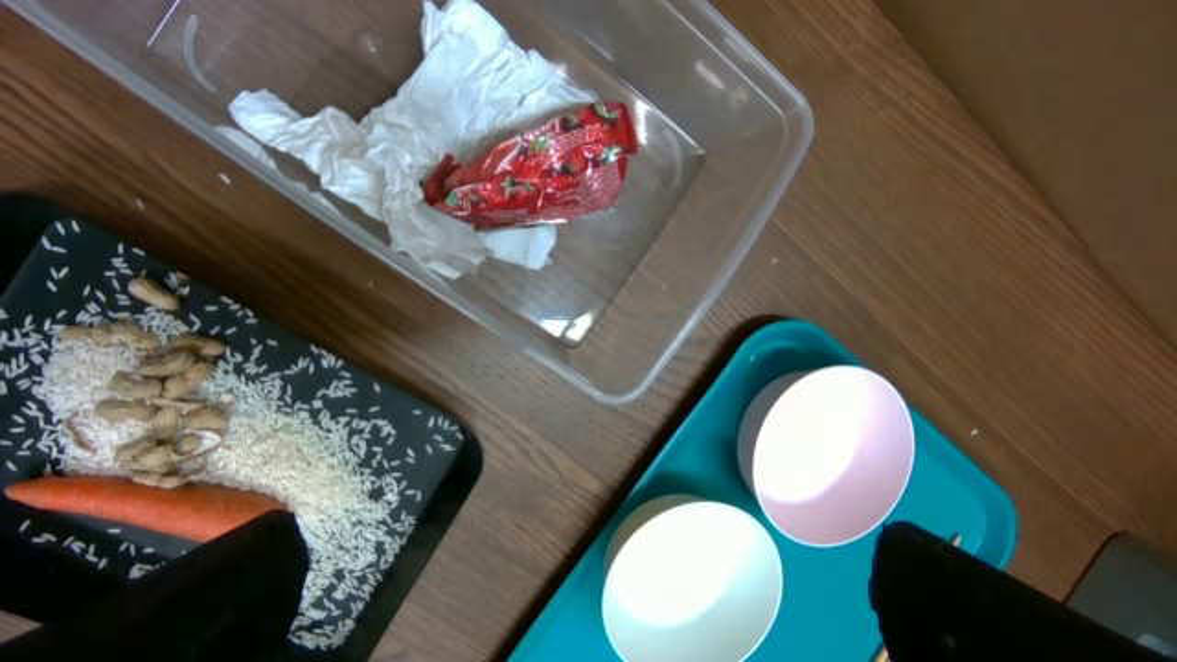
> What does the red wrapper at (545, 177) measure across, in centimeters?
About 4.7 centimeters.
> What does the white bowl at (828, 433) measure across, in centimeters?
About 12.0 centimeters.
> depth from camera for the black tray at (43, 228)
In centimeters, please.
Roughly 30.4 centimeters.
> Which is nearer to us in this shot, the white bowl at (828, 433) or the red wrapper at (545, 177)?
The red wrapper sits closer.
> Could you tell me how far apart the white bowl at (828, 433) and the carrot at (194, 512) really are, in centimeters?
Roughly 39.6 centimeters in a straight line.
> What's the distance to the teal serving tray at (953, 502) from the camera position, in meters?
Approximately 0.472 meters.
